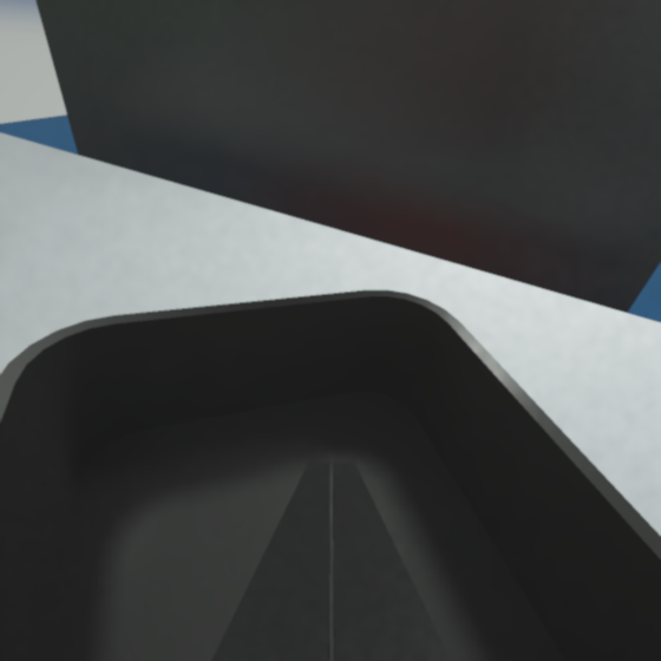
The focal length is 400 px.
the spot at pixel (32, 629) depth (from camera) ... 6 inches.
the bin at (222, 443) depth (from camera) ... 9 inches.
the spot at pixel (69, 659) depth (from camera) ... 6 inches.
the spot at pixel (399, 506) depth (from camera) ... 9 inches.
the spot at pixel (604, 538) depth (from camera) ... 6 inches.
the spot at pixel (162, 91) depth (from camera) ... 27 inches.
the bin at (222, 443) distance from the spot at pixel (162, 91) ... 27 inches.
